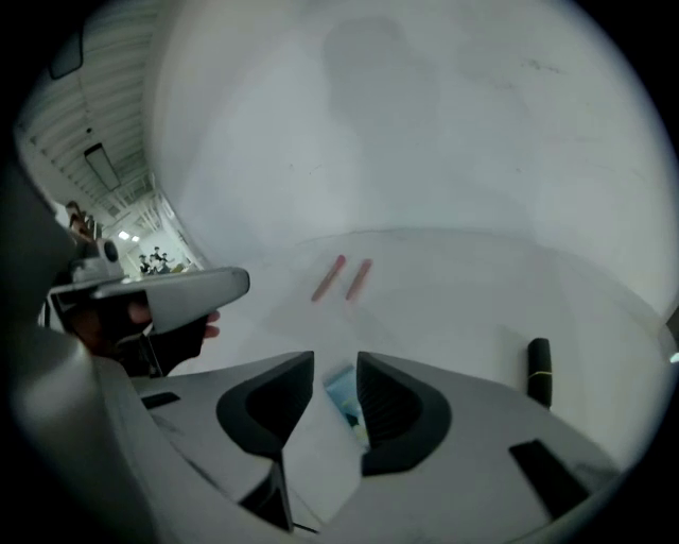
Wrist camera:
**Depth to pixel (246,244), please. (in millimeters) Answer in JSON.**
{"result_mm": 770}

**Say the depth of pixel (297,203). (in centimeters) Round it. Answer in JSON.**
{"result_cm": 45}

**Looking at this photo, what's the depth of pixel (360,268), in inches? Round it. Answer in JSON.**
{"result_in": 11}

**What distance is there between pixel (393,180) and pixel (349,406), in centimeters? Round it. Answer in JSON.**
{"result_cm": 37}

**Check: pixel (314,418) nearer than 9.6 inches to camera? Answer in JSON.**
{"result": true}

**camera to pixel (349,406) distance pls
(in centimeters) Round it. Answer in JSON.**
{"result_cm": 12}

